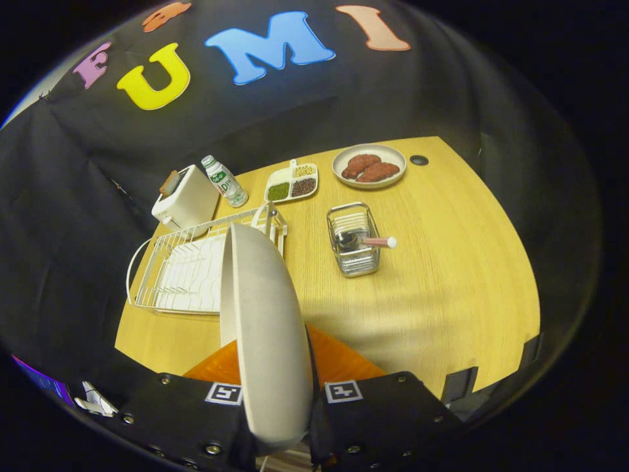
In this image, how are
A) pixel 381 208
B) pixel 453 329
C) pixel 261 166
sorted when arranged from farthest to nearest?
pixel 261 166
pixel 381 208
pixel 453 329

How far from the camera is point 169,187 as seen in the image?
50.0 cm

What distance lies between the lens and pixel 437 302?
0.992 ft

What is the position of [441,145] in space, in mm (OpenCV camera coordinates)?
(428, -339, 551)

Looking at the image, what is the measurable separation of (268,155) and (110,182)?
0.774 metres

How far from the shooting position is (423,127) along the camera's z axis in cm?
62.6

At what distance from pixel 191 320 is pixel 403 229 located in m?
0.520

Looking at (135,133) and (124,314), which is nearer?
(124,314)

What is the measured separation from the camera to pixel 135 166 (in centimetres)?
63.4

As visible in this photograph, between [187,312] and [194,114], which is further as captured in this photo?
[194,114]

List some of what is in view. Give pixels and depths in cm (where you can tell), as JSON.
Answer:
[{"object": "basket", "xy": [354, 252], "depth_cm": 34.2}, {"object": "rack", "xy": [183, 269], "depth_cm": 50.3}, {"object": "plate", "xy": [264, 328]}, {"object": "desk", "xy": [451, 276], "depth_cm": 32.2}]

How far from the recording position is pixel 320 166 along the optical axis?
63.9cm

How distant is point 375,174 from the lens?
0.508m

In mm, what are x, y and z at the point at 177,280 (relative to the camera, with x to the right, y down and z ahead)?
(-367, 136, 483)

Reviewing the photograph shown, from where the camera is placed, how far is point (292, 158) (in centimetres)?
75.1

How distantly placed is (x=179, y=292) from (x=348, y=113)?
2.643 ft

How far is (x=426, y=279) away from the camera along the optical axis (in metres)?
0.336

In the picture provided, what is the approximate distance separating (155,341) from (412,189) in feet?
2.598
